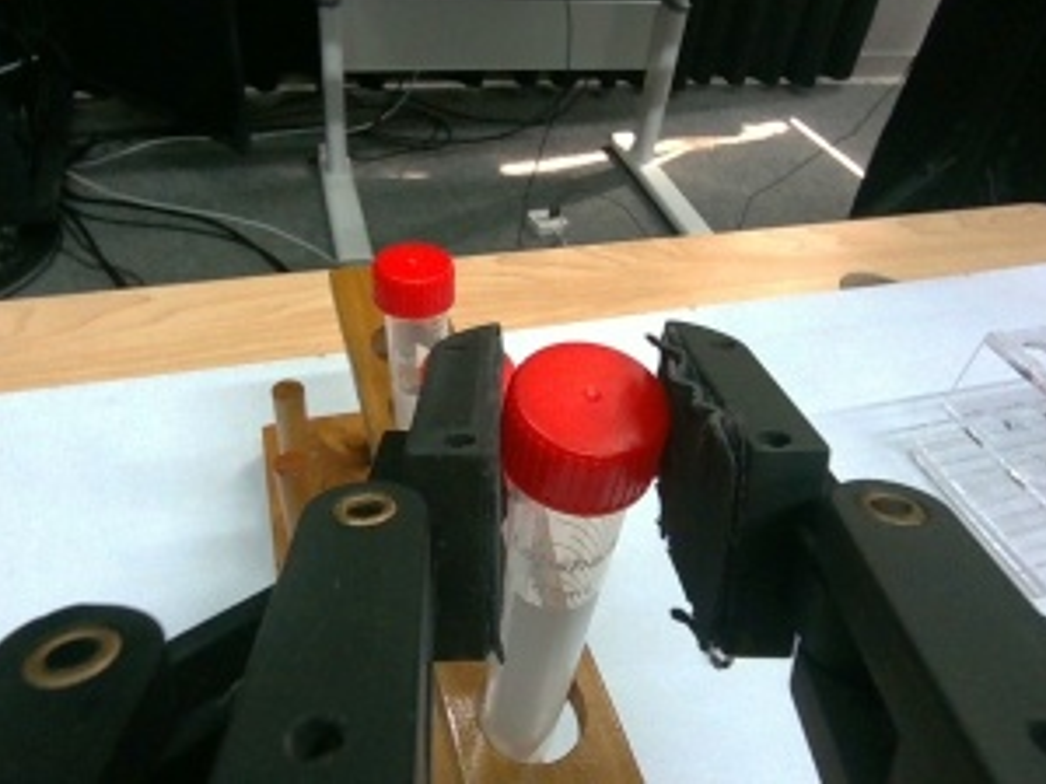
Any idea how wide the red cap at (411, 267) is? Use a full sentence.
Measured across, the red cap at (411, 267) comes to 19 mm.
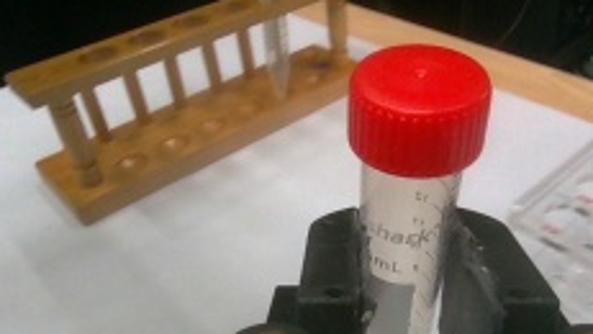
Any idea how wide the wooden rack at (119, 160) is? Use a full sentence.
Measured across, the wooden rack at (119, 160) comes to 90 mm.
